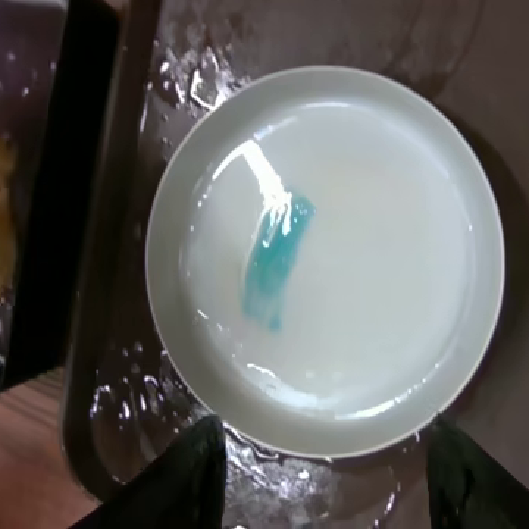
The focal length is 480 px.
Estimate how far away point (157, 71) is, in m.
0.285
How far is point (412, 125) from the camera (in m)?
0.221
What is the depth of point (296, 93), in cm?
24.2
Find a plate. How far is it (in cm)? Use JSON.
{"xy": [325, 249], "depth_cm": 24.3}
